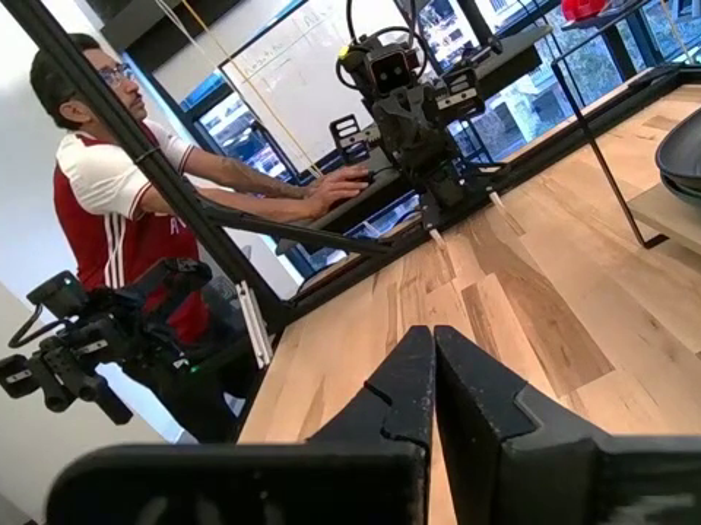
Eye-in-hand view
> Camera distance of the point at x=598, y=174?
57.7 cm
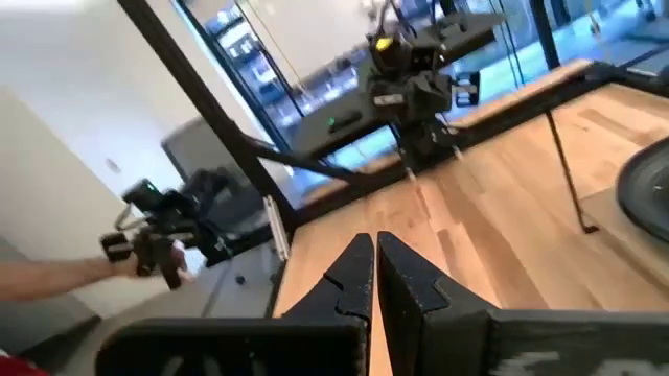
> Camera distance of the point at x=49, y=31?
243.4 cm
